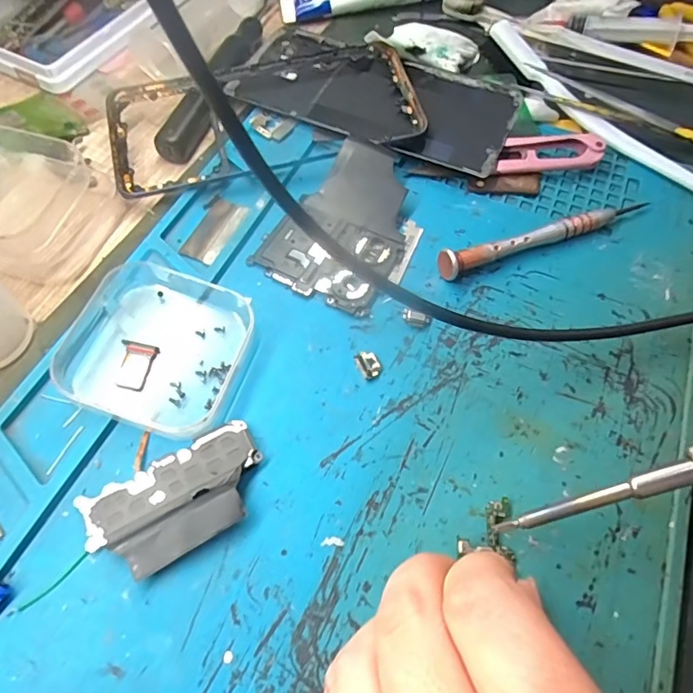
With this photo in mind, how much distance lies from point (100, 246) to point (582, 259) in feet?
0.754

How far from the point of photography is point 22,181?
0.259m

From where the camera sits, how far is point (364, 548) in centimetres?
17.5

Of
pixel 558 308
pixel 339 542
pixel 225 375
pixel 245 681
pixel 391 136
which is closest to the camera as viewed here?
pixel 245 681

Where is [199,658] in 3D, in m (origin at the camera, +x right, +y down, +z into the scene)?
(-0.046, 0.097, 0.158)

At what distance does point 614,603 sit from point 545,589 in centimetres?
2.3

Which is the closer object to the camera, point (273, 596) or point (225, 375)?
point (273, 596)

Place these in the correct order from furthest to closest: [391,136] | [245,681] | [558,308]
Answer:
1. [391,136]
2. [558,308]
3. [245,681]

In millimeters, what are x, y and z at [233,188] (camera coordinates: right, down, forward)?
(-57, -79, 253)

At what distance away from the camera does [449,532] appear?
0.179 meters

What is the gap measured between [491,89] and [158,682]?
311mm

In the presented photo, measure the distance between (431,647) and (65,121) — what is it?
0.999ft

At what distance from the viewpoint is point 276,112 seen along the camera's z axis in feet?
0.903

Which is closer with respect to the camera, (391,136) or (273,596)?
(273,596)

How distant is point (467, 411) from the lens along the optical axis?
201 millimetres

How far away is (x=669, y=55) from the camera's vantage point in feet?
1.033

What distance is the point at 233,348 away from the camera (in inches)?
8.20

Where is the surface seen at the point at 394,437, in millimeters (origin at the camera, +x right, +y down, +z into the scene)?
(18, 35, 195)

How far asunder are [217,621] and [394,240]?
6.74 inches

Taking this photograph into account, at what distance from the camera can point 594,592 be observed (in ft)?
0.559

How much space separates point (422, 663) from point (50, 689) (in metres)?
0.119

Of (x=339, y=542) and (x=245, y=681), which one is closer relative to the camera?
(x=245, y=681)

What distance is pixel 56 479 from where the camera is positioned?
18.2 centimetres
